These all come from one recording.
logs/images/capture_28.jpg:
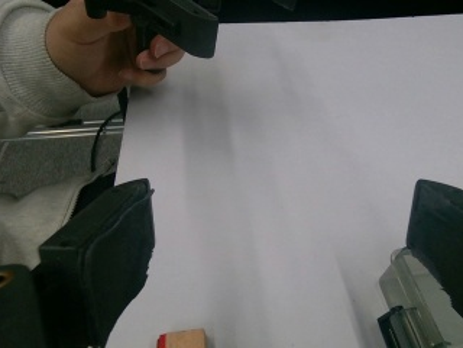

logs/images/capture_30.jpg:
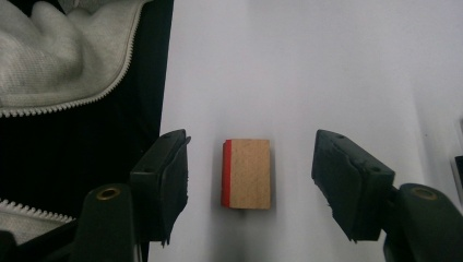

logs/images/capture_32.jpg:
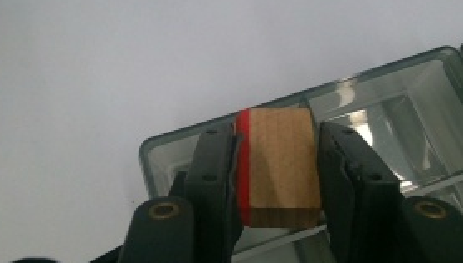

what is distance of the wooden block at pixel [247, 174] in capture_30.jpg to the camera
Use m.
About 0.122 meters.
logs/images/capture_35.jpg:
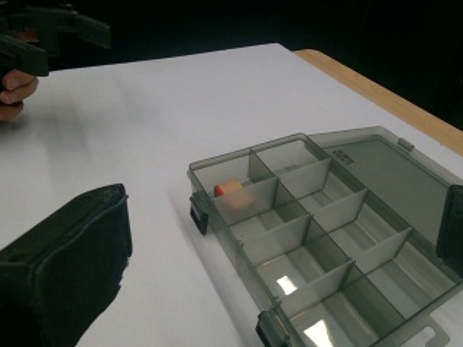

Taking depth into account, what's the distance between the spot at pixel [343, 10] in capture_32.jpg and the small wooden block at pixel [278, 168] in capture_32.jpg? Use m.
0.139 meters
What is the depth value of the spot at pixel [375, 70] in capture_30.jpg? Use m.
Around 0.148 meters.
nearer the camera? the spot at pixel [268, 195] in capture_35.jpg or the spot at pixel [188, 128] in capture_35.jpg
The spot at pixel [268, 195] in capture_35.jpg.
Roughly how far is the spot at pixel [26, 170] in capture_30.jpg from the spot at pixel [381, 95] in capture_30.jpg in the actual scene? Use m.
Around 0.234 meters, point to point.
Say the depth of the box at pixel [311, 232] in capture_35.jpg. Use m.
0.248 meters from the camera.
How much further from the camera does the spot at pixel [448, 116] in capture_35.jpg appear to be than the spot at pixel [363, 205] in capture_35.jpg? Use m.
Close to 1.073 meters.
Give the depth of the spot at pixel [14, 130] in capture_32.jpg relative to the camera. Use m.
Close to 0.182 meters.
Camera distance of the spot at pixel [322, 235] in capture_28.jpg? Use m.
Its depth is about 0.216 meters.
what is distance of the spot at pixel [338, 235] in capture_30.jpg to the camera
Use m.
Looks like 0.125 meters.
